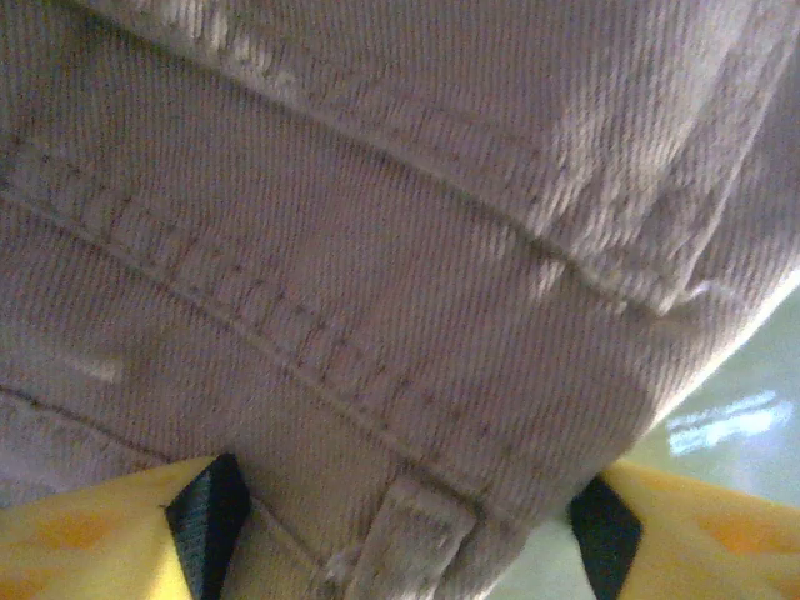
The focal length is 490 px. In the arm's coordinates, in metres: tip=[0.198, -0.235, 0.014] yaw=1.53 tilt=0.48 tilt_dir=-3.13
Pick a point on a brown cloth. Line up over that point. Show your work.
Brown cloth: pixel (406, 255)
Going straight down, the gripper lands at: (405, 453)
Offset right in the picture ≈ 0.000 m
Offset up in the picture ≈ 0.038 m
Picture right, in the arm's axes = (cos(yaw), sin(yaw)) = (cos(1.53), sin(1.53)) = (0.041, 0.999)
Picture up, in the arm's axes = (-sin(yaw), cos(yaw)) = (-0.999, 0.041)
Move = offset right * picture right + offset up * picture up = 0.000 * (0.041, 0.999) + 0.038 * (-0.999, 0.041) = (-0.038, 0.002) m
Target = tip + move = (0.198, -0.235) + (-0.038, 0.002) = (0.160, -0.233) m
Length of the move = sqrt((-0.038)^2 + 0.002^2) = 0.038 m
Already lined up (within 0.02 m)? 0.038 >= 0.02, so no
